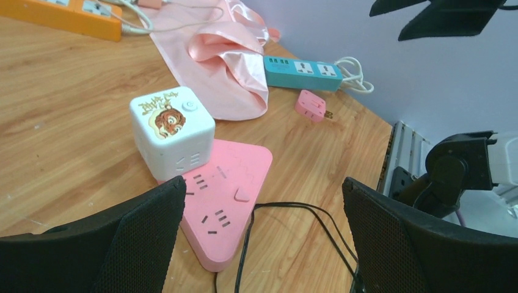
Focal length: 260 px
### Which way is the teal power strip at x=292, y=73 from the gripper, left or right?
Right

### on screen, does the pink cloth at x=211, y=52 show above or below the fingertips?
Above

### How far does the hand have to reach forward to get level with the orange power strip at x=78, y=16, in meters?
0.276 meters

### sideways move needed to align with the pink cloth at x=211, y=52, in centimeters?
Left by 9.4 centimeters

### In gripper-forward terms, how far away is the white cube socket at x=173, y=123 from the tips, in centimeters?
6.8 centimeters

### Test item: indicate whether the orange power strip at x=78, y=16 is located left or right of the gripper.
Left

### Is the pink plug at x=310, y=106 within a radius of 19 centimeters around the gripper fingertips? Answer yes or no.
No

